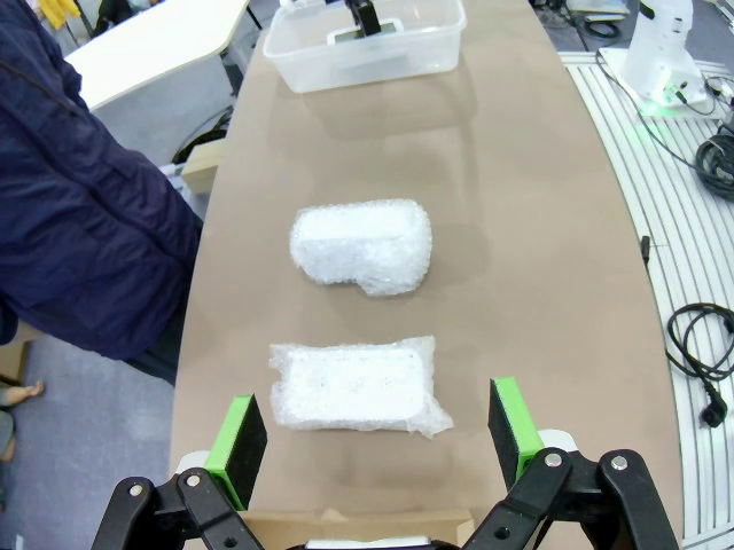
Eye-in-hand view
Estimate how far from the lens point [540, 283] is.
45.7 cm
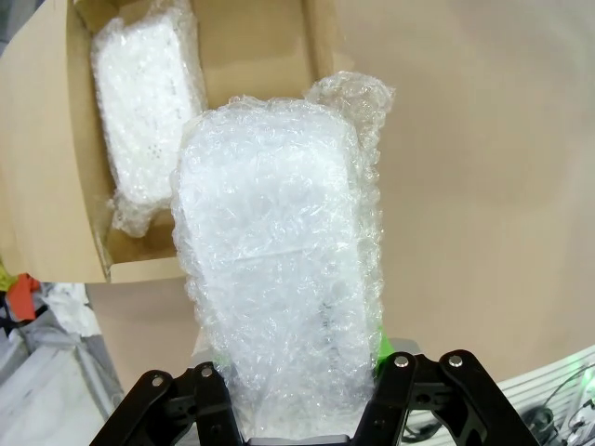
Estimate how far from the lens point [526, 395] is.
56.5 cm
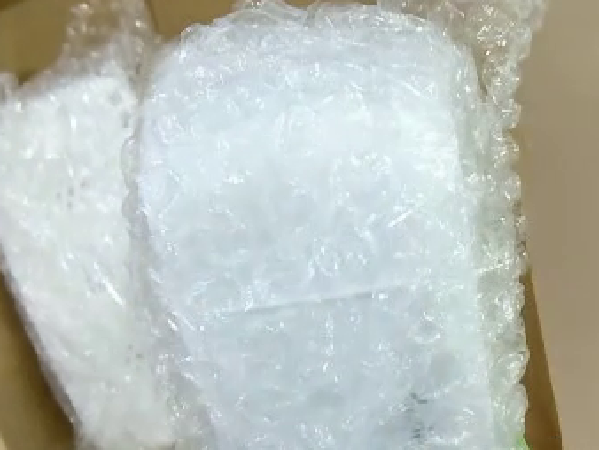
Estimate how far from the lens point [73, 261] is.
22.2 cm
